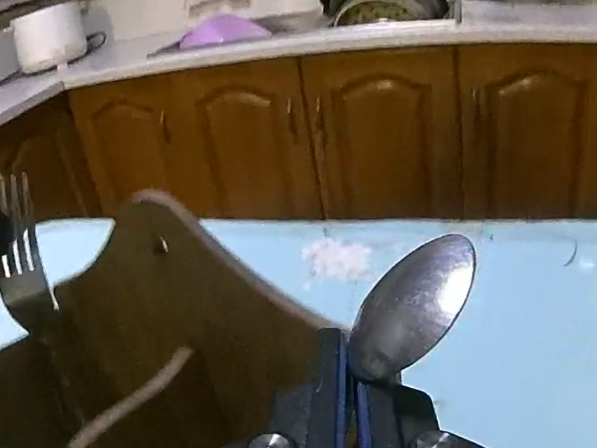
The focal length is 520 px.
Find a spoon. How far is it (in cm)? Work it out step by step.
Location: (413, 306)
Opposite edges: (353, 374), (470, 240)
Span in pixels = √((470 - 353)² + (374 - 240)²) = 178 px
True span ≈ 3.8 cm
Depth = focal length × true span / span in pixels = 520 × 3.8 / 178 = 11.1 cm
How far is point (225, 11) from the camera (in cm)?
162.4
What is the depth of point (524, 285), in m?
0.36
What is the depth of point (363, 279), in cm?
39.2
